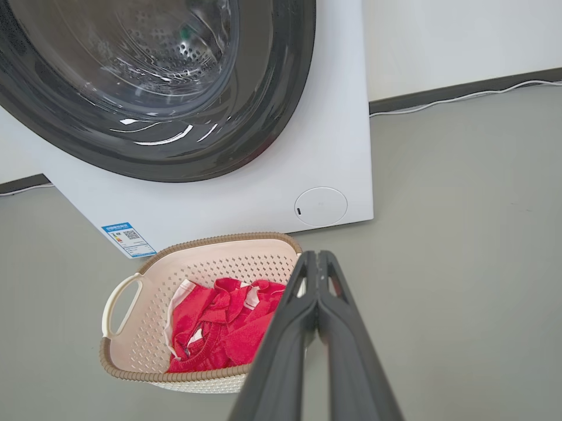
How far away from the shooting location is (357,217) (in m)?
0.635

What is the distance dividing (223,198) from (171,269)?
16.6cm

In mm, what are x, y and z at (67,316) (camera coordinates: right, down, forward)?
(-514, 257, 723)

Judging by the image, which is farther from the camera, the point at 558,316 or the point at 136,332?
the point at 136,332

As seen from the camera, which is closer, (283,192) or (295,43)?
(295,43)

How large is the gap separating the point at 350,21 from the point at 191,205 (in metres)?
0.424

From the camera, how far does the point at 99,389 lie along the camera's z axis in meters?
0.557

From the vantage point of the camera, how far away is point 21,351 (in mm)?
704

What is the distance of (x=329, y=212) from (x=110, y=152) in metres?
0.411

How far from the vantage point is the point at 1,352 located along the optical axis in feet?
2.374

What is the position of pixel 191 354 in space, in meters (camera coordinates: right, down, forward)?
(-0.151, 0.244, 0.489)

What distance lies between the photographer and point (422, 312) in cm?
43.4

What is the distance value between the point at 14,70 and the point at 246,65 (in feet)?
1.108

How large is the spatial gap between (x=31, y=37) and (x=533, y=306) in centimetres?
82.3

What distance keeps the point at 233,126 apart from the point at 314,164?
168 millimetres

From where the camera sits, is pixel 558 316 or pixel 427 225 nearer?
pixel 558 316

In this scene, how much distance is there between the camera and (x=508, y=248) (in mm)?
464

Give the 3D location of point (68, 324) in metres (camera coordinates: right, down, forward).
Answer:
(-0.500, 0.269, 0.705)

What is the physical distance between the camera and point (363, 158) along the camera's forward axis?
545 millimetres

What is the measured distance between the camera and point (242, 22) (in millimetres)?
377

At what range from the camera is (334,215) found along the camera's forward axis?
631 mm
